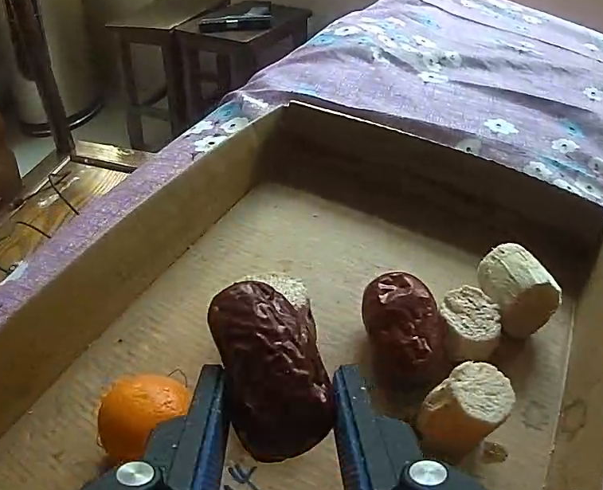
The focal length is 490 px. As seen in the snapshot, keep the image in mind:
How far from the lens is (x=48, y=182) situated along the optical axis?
69.6 cm

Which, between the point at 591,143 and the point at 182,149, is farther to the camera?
the point at 591,143

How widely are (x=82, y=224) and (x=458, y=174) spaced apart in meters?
0.209

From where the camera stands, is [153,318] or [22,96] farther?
[22,96]

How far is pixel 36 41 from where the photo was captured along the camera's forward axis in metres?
0.640

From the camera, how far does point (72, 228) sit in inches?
9.82

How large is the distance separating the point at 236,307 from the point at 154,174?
0.637 ft

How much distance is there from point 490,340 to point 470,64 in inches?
13.76

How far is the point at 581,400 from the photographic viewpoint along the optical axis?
0.170 metres

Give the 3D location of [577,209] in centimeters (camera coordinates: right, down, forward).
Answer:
(14.9, -1.9, 23.4)

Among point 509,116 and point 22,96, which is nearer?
point 509,116

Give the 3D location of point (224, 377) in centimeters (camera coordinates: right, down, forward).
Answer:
(-1.8, 3.1, 11.1)

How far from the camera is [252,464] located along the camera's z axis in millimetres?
159

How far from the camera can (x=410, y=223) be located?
0.264m

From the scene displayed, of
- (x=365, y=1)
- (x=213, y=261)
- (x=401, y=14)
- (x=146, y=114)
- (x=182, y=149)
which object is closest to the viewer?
(x=213, y=261)

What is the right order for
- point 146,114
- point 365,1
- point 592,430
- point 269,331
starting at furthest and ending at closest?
point 146,114 → point 365,1 → point 592,430 → point 269,331

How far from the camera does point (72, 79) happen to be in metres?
1.667

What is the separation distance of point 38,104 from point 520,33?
67.19 inches

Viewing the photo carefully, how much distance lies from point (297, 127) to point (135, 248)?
0.129 meters

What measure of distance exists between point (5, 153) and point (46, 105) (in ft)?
0.426

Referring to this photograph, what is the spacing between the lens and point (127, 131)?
5.348 feet

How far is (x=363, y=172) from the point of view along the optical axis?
0.937 feet

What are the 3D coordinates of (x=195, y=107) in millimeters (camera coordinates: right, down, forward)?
(-331, -432, 1474)
